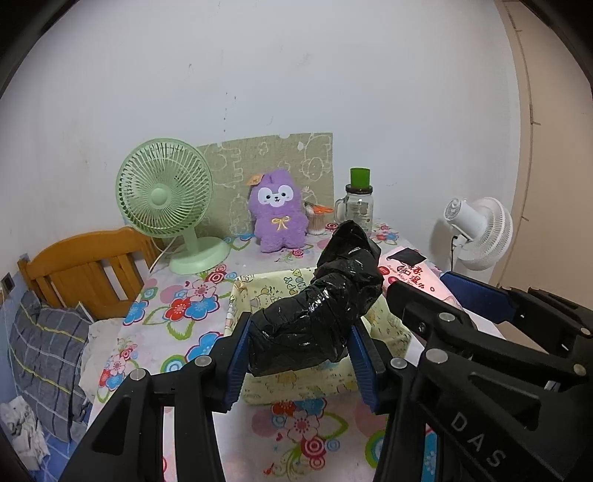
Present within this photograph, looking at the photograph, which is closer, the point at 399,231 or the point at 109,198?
the point at 109,198

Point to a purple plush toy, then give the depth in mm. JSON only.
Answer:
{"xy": [278, 215], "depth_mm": 548}

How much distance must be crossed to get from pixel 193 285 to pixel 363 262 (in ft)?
1.479

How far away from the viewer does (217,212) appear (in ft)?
2.085

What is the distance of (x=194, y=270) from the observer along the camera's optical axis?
1.671 ft

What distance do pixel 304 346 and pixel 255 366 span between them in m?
0.027

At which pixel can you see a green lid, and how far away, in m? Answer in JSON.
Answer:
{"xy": [360, 178], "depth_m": 0.529}

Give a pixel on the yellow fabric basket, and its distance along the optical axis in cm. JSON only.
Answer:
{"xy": [259, 385], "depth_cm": 20.0}

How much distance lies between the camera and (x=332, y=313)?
10.0 centimetres

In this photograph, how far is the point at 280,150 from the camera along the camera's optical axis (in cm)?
58.3

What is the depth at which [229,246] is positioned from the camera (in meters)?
0.615

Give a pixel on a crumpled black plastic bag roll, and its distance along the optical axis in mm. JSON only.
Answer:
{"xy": [318, 307], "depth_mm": 99}

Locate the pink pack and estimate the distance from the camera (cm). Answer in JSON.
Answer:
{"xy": [416, 277], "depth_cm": 12.8}

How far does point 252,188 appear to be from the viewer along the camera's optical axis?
0.582 meters

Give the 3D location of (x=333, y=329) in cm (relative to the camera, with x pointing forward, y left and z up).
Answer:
(10.1, -1.6, -3.3)

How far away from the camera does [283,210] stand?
551mm

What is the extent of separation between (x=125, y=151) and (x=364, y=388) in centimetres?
75.9

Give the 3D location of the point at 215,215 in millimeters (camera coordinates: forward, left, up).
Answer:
(638, 249, 128)

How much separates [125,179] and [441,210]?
1.022 metres

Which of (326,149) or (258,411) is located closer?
(258,411)

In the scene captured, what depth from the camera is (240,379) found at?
0.080 metres

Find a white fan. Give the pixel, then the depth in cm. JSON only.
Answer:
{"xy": [477, 230], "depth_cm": 61.4}
